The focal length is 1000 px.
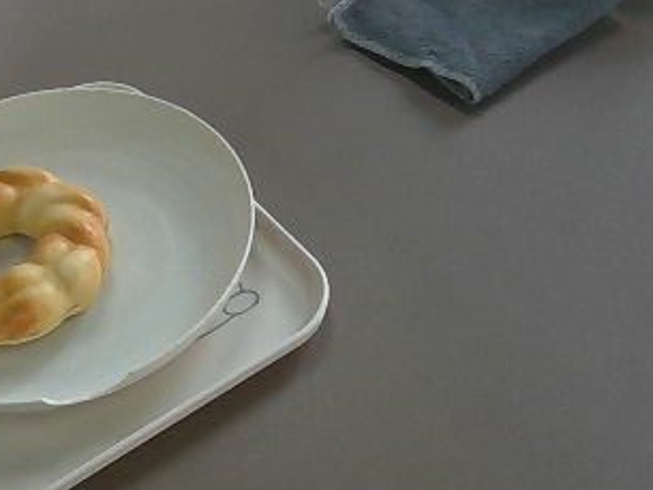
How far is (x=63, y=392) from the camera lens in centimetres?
43.0

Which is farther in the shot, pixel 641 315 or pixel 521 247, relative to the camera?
pixel 521 247

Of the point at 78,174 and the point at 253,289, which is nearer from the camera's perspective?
the point at 253,289

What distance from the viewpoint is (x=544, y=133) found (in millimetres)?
541

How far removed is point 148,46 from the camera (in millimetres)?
605

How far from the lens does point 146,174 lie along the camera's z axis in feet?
1.695

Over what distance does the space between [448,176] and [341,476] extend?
7.22 inches

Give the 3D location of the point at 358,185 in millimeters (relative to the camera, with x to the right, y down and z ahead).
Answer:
(16, -31, 520)

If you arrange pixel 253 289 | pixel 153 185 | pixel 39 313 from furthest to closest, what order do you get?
1. pixel 153 185
2. pixel 253 289
3. pixel 39 313

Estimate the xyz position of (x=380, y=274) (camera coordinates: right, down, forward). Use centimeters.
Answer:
(2.6, 1.5, 48.0)

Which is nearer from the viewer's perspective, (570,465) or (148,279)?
(570,465)

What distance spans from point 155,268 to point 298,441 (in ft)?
0.384

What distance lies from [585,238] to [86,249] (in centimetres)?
23.9

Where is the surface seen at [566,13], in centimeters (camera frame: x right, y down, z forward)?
(13.9, -13.4, 59.6)

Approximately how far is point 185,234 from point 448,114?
0.165m

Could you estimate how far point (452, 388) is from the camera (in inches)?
17.11

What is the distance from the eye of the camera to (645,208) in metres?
0.503

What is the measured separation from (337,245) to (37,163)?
167 mm

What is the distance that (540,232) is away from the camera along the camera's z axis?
0.495 metres

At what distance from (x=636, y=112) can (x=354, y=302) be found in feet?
0.658

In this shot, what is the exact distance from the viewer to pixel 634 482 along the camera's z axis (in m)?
0.402

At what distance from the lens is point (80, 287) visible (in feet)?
1.465

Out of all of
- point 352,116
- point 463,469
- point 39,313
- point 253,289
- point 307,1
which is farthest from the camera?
point 307,1
